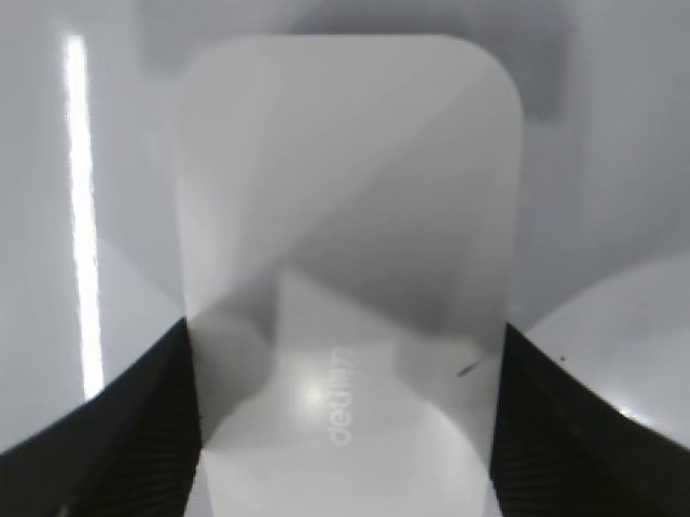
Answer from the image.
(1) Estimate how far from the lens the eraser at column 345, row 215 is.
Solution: About 9.6 centimetres
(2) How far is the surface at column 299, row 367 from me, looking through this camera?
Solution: About 10.6 centimetres
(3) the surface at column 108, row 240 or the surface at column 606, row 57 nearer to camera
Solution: The surface at column 606, row 57
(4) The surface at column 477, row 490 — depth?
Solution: About 11.5 centimetres
